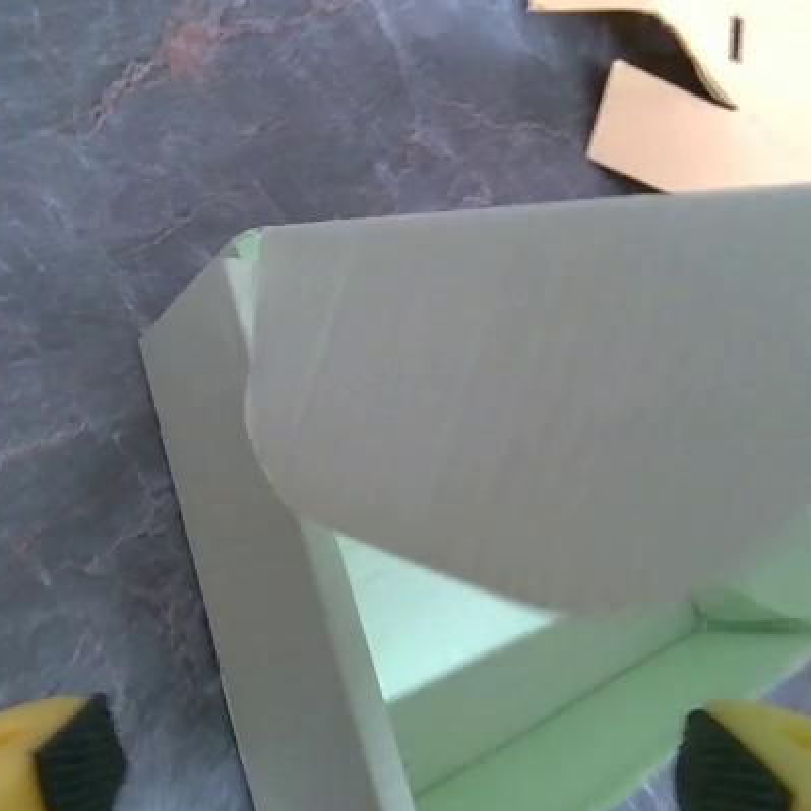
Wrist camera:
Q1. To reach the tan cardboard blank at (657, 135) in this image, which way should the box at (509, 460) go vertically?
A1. up

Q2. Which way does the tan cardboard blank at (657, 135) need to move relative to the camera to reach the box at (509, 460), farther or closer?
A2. closer

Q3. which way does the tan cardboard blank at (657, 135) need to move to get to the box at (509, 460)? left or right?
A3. left

